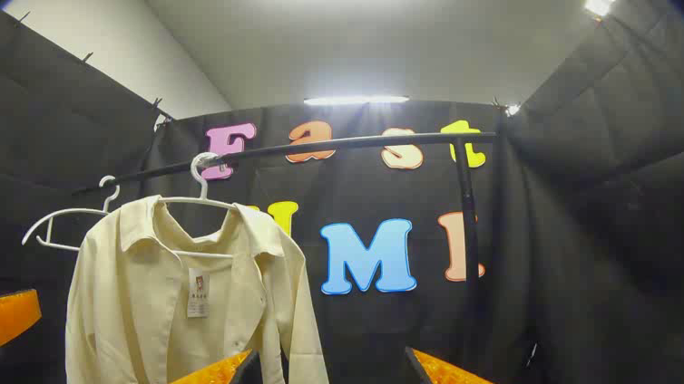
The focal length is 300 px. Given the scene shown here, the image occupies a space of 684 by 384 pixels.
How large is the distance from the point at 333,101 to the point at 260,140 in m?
0.43

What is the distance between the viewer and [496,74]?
96.92 inches

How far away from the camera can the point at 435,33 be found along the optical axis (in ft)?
7.02

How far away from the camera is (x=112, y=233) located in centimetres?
33.2

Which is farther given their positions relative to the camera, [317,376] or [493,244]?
[493,244]

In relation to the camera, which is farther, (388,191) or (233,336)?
(388,191)

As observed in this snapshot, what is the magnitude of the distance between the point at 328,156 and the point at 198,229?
64.2cm

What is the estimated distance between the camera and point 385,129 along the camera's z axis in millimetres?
1280

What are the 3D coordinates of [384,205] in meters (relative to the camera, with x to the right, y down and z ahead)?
(0.158, 0.054, 1.082)

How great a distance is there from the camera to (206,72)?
8.669ft

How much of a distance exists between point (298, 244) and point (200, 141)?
79.7 cm

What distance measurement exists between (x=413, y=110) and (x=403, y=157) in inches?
12.68

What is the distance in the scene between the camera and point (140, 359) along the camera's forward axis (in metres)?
0.29

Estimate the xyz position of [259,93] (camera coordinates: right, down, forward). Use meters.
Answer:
(-0.898, -1.276, 3.008)

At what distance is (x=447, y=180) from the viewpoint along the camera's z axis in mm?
1116

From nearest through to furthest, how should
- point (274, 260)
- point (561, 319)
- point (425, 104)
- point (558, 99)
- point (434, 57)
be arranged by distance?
point (274, 260)
point (561, 319)
point (558, 99)
point (425, 104)
point (434, 57)

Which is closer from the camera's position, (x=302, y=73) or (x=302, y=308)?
(x=302, y=308)

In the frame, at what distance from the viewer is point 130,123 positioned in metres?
1.16

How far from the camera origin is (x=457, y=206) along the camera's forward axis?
1057 mm

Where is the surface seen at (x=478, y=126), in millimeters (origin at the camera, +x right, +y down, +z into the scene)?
(636, -370, 1236)

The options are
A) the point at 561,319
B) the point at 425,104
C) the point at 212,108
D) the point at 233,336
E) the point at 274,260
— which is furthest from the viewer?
the point at 212,108

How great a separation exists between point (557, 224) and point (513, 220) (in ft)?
0.62

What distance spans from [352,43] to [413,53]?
57.0 centimetres
